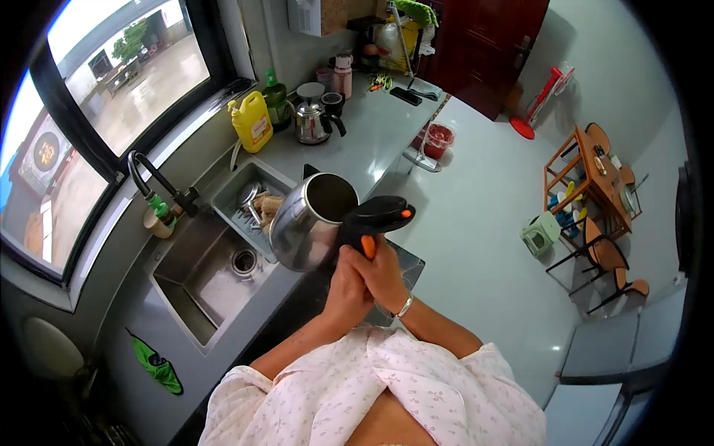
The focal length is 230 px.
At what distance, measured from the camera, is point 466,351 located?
0.301 metres

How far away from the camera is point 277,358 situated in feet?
1.021

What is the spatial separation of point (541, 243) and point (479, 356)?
186.4cm

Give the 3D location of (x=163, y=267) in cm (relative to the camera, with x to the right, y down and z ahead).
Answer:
(-70.7, 18.5, 66.0)

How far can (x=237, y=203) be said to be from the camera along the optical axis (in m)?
0.847

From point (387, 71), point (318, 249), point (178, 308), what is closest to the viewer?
point (318, 249)

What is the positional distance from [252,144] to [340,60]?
0.536 m

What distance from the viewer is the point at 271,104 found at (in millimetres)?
805

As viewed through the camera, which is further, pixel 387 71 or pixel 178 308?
pixel 387 71

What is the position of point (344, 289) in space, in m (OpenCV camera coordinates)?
(-0.004, 0.107, 0.342)

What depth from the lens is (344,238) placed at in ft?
1.114

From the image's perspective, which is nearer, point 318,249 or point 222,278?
point 318,249

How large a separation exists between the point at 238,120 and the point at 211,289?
657 mm

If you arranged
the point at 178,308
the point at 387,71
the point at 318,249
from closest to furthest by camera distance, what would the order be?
the point at 318,249 → the point at 178,308 → the point at 387,71

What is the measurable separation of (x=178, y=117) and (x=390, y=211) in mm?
924

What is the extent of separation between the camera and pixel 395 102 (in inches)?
50.39

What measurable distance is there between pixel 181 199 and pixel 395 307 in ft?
2.463

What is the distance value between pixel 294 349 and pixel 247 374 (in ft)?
0.301

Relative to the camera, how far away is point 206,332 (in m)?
0.662

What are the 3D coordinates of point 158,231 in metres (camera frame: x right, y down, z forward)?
(-0.741, 0.048, 0.673)

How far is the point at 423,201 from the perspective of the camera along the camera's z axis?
1.723 meters

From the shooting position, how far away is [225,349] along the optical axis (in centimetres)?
52.8
